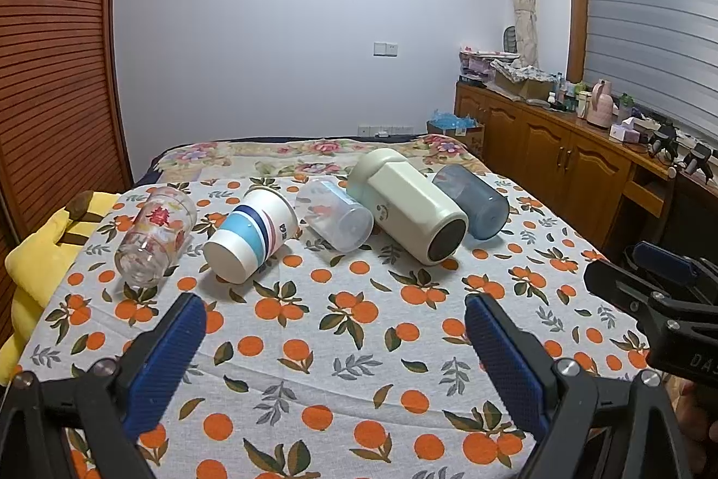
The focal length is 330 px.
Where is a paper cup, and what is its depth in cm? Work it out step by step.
Pixel: (262, 221)
Endpoints: (213, 270), (284, 198)
Span in the image = √((284 - 213)² + (270 - 198)²) = 101 px
Actual span ≈ 10.1 cm
Distance = focal length × actual span / span in the image = 330 × 10.1 / 101 = 33.0 cm
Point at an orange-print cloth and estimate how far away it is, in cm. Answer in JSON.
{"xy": [335, 403], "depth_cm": 20.3}
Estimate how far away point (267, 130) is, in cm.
226.6
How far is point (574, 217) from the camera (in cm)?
132.9
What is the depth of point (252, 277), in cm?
32.0
